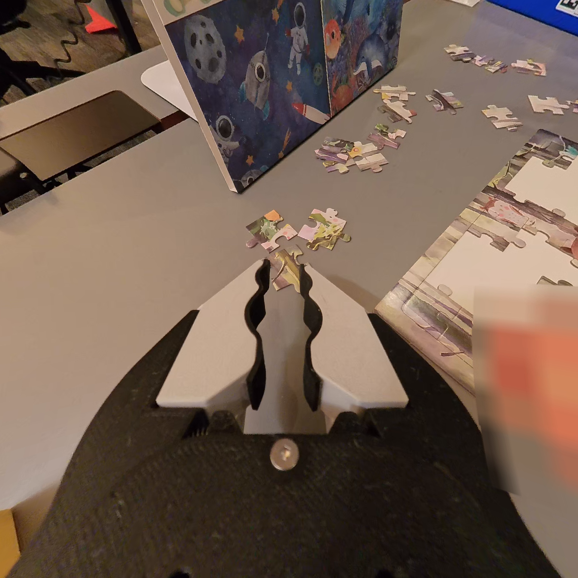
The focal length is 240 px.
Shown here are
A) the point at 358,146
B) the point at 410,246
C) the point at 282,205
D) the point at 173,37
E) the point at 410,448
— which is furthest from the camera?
the point at 358,146

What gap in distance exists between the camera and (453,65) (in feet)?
1.071

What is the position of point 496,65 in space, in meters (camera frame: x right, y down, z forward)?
(0.277, -0.299, 0.324)

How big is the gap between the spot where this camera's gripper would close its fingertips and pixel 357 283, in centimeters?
6.4

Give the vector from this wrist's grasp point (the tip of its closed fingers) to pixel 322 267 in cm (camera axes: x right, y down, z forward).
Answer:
(2.7, -0.3, 4.1)

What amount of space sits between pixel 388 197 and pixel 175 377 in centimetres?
22.9

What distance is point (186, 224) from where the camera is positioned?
214mm

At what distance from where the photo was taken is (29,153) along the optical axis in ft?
0.832

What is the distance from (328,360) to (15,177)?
0.319m

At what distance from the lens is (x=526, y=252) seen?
0.649 ft

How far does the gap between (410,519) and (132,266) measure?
22.0 cm

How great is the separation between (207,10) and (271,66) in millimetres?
60

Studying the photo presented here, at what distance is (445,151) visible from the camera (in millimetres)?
253

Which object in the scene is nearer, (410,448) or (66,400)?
(410,448)

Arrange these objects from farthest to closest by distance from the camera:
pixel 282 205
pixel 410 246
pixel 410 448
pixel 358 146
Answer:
pixel 358 146 > pixel 282 205 > pixel 410 246 > pixel 410 448

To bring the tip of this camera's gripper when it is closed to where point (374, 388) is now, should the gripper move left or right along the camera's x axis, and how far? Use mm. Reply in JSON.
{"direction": "right", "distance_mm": 24}

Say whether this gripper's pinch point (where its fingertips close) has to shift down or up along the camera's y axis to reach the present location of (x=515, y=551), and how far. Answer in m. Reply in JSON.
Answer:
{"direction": "down", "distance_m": 0.059}

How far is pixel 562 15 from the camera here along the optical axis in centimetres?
35.9

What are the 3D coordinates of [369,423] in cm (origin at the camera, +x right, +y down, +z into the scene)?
(2.1, 3.4, 6.2)

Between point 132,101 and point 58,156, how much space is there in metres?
0.112

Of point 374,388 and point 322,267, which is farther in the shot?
point 322,267

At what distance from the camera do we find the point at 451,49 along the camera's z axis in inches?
13.50

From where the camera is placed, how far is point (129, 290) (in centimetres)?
18.6

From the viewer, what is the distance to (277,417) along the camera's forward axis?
14.8 cm

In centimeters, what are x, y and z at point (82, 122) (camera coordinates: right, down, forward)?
(-23.7, -19.1, 27.7)
